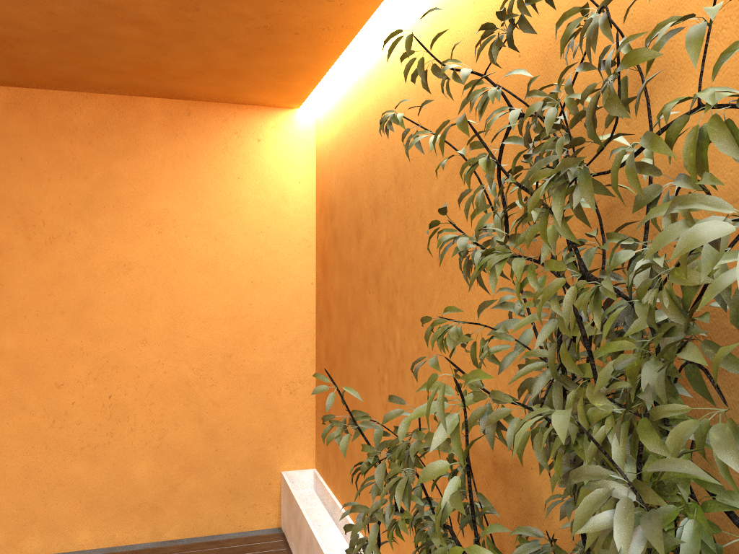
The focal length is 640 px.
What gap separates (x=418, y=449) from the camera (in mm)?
1447

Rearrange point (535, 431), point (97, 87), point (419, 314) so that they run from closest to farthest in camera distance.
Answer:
point (535, 431)
point (419, 314)
point (97, 87)

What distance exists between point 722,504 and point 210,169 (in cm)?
398

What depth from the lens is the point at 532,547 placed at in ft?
4.46

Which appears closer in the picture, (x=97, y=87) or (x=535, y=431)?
(x=535, y=431)

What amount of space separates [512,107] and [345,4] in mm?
1473

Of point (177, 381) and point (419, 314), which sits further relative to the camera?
point (177, 381)

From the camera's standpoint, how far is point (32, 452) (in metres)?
4.11

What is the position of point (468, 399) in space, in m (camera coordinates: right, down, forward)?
(0.22, 0.27, 1.41)

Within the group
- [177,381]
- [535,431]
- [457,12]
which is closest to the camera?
[535,431]

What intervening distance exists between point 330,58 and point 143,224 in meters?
1.74

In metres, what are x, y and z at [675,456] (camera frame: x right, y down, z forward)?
(0.37, 0.22, 0.77)

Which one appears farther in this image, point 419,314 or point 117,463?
point 117,463

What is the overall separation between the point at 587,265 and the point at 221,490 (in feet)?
12.5

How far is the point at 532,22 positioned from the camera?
5.99 feet

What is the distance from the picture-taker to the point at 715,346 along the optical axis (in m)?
0.88

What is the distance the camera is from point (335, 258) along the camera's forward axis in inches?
160

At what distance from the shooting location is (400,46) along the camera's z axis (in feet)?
9.48

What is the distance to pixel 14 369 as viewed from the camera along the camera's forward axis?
4074mm

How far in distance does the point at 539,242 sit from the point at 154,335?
3.21 m

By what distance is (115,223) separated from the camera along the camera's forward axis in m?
4.23

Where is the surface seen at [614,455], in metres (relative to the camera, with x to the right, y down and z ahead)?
(0.34, 0.25, 0.88)

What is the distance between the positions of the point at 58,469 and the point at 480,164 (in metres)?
3.95
